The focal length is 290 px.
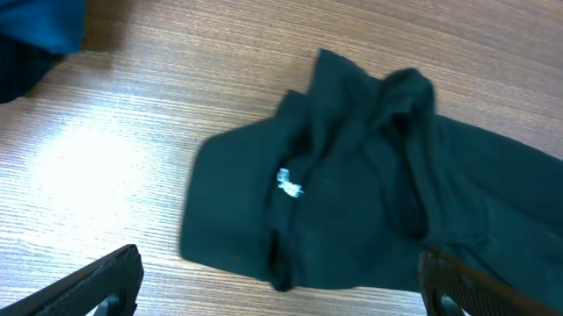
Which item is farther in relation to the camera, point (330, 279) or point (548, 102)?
point (548, 102)

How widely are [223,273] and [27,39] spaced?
225 millimetres

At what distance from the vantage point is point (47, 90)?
23.4cm

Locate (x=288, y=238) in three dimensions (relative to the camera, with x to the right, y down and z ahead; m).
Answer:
(0.005, 0.061, 0.218)

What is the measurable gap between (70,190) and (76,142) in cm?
3.9

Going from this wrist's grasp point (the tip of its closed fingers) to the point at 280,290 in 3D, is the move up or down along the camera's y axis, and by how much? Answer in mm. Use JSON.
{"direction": "down", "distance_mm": 73}

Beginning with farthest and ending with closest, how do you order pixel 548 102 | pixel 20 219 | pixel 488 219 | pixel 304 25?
pixel 548 102
pixel 304 25
pixel 488 219
pixel 20 219

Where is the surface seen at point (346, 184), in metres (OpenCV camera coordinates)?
(0.051, 0.021, 0.229)

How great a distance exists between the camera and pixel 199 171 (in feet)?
0.782

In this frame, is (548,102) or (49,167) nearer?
(49,167)

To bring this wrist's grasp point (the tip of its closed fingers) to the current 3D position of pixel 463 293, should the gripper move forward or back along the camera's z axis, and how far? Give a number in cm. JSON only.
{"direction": "back", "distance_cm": 2.3}

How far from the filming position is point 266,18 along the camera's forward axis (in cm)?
28.1

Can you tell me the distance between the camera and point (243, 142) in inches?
9.48

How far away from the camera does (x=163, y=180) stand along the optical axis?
0.235 metres

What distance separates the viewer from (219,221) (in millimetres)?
225

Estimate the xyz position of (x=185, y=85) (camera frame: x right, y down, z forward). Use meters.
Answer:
(-0.087, -0.066, 0.254)

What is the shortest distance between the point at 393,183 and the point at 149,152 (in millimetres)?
205

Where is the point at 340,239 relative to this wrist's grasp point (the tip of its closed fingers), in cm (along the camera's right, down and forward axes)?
(4.6, 2.8, 12.4)

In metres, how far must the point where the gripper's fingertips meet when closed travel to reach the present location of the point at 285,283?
0.148

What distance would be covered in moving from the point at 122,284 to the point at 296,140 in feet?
0.568

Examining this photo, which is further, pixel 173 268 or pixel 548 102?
pixel 548 102

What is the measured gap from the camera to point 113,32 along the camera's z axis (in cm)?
25.3

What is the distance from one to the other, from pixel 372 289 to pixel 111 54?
0.307 m

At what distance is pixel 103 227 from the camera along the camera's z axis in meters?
0.221

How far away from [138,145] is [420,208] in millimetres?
240

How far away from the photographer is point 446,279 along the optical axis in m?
0.080

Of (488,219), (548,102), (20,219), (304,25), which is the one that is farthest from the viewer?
(548,102)
